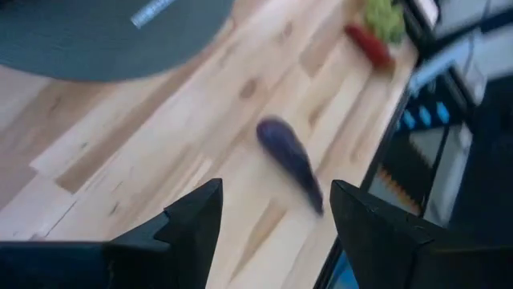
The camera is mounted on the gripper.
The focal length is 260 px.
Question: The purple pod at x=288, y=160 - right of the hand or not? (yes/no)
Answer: yes

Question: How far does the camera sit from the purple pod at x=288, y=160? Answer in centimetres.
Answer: 33.2cm, roughly.

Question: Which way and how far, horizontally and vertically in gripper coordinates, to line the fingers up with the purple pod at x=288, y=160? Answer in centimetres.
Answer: You'd move 2.8cm right and 7.5cm down.

